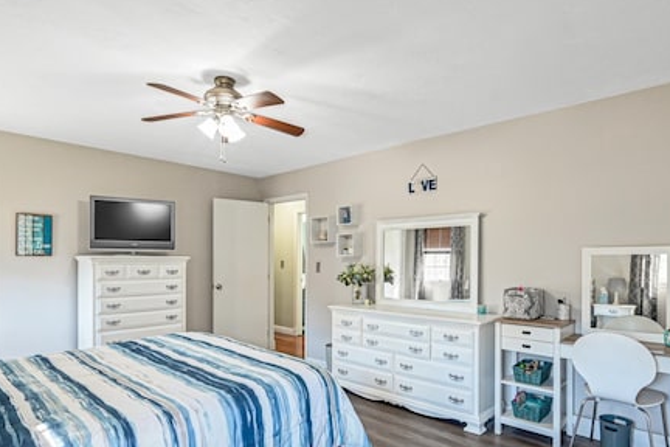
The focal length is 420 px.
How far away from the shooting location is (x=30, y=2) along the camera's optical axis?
77.1 inches

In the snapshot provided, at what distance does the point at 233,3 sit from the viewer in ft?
6.45

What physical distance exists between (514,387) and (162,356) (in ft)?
8.46

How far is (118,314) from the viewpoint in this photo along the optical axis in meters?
3.89

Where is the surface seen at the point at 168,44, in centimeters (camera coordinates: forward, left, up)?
(230, 88, 93)

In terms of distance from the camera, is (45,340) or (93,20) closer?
(93,20)

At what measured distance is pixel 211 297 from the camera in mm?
5051

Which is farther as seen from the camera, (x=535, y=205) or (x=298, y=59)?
(x=535, y=205)

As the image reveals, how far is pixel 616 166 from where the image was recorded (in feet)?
9.63

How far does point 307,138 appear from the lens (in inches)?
159

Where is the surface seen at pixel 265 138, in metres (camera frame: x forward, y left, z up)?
(4.04, 0.65, 0.78)

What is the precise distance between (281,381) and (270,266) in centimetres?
368

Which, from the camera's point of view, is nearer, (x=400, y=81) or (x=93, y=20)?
(x=93, y=20)

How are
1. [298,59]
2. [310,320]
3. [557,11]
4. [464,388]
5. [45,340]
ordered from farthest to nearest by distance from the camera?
1. [310,320]
2. [45,340]
3. [464,388]
4. [298,59]
5. [557,11]

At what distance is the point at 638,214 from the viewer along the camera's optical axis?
2819 millimetres

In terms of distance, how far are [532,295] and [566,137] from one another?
121 cm

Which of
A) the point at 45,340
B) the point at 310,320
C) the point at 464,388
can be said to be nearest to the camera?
the point at 464,388

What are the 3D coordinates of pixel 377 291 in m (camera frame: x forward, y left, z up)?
(4.20, -0.44, -0.70)

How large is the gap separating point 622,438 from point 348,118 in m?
2.98

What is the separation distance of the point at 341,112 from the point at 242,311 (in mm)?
2999

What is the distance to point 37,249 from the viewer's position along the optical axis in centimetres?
387

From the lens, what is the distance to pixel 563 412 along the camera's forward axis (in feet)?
9.61

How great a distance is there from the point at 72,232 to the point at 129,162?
3.08ft
